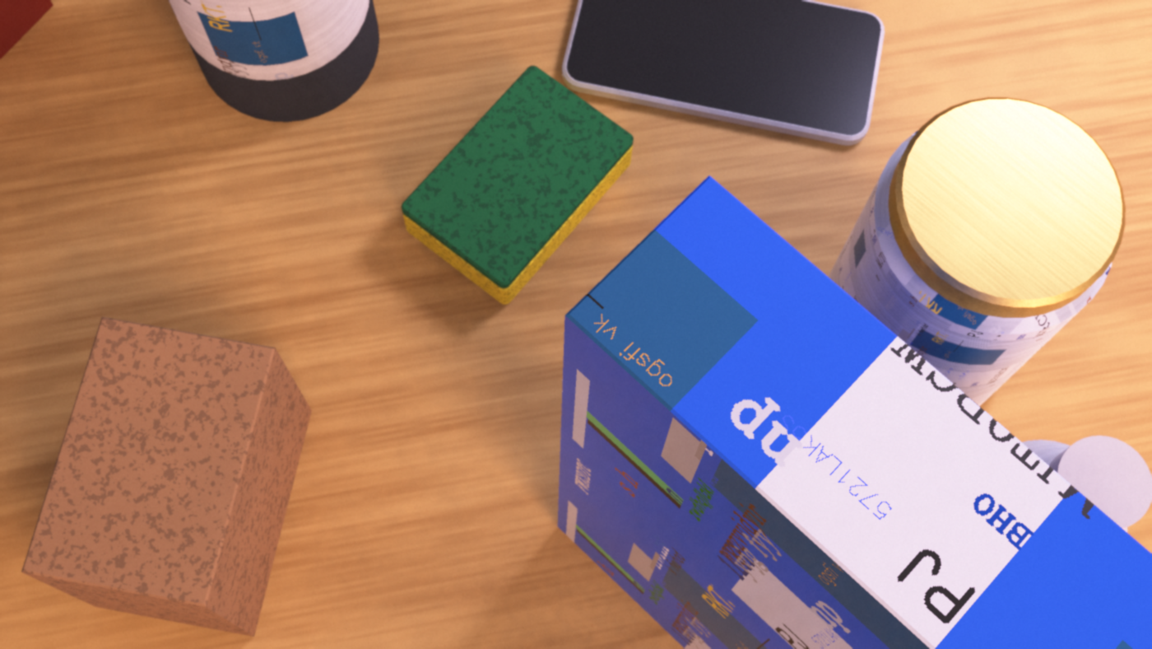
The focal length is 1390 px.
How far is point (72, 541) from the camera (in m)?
0.503
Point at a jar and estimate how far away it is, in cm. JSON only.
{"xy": [985, 237], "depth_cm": 48.5}
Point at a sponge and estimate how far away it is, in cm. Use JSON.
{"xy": [517, 184], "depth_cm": 62.2}
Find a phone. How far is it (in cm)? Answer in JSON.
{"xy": [733, 61], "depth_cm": 66.7}
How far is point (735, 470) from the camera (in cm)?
33.4
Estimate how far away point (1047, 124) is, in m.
0.500
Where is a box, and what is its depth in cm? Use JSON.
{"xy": [172, 478], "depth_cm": 51.2}
